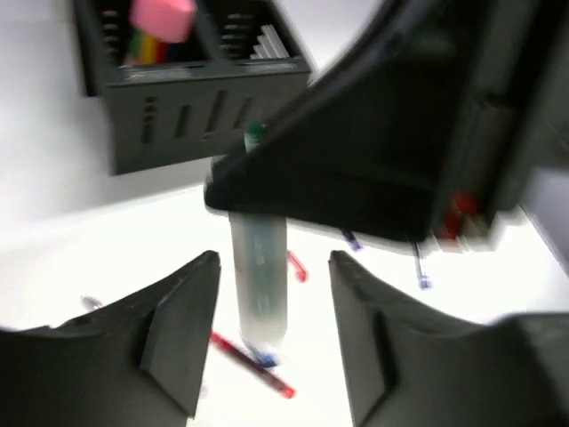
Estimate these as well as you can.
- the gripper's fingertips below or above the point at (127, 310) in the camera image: above
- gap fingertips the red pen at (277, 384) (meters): 0.224
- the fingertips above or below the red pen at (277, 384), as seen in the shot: above
